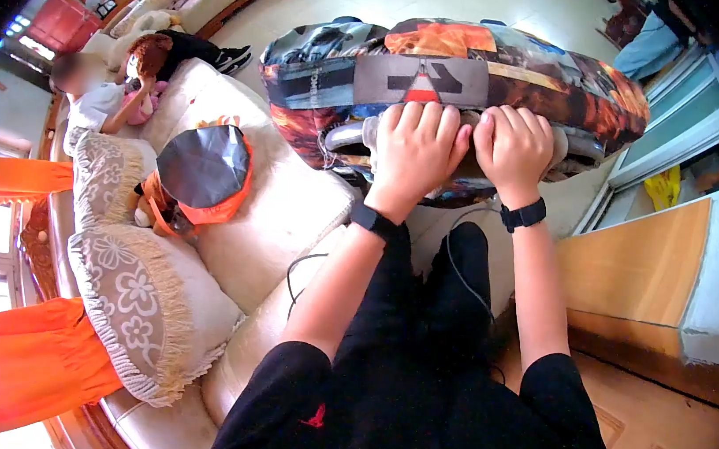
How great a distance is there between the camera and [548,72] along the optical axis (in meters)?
0.231

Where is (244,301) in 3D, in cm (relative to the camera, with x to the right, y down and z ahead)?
(-37.1, 24.0, 79.4)

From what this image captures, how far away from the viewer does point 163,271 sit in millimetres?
639

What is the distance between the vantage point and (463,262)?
1.854 feet

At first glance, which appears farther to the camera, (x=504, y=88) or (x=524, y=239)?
(x=524, y=239)

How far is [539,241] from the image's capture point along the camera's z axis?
0.885ft

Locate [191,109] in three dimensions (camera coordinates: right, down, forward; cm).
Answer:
(-75.7, -55.1, 98.8)

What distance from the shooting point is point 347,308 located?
308mm

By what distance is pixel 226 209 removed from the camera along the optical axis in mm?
778

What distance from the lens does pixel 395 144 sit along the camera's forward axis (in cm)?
26.7

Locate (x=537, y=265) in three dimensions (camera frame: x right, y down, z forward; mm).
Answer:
(211, 43, 269)

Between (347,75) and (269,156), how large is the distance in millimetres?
620

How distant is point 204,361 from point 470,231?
80.4cm

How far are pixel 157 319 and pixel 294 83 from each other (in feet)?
2.084

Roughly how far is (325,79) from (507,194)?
0.815 ft

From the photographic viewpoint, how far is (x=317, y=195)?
0.794 meters

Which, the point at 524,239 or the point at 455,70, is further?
the point at 524,239

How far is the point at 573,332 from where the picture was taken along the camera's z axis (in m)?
0.471

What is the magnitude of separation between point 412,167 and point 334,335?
21.3cm

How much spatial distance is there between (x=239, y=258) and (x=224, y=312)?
185mm
